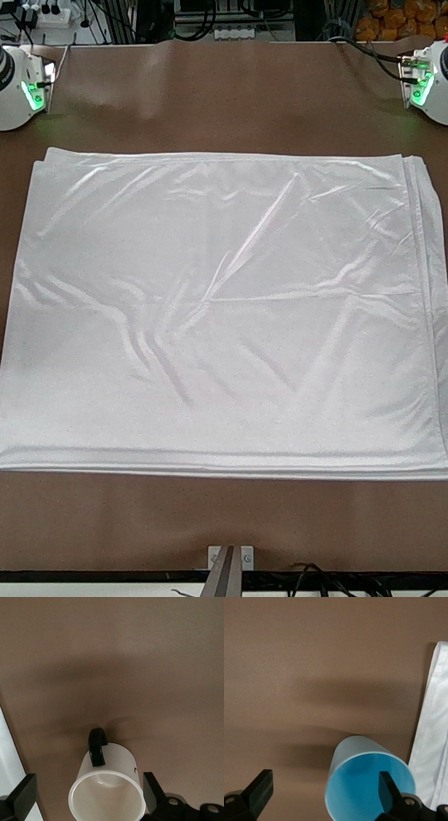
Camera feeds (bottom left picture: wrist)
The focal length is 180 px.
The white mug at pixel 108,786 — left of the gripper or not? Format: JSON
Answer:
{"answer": false}
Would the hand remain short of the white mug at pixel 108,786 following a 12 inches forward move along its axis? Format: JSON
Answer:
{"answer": false}
